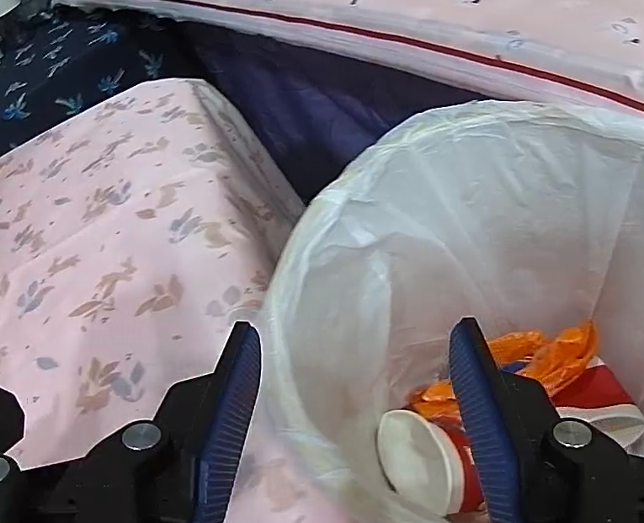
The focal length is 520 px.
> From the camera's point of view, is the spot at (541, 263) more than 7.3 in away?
yep
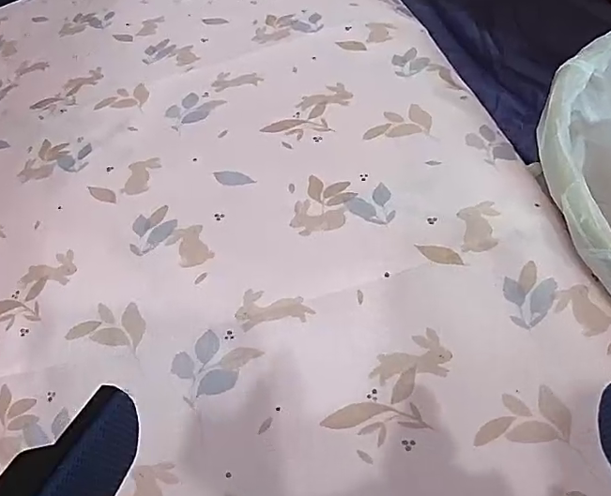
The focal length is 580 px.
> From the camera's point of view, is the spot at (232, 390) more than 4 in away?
yep
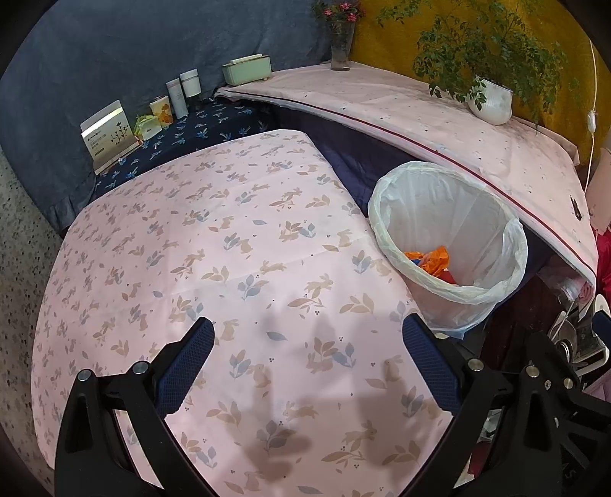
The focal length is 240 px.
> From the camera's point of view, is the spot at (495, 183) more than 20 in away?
nope
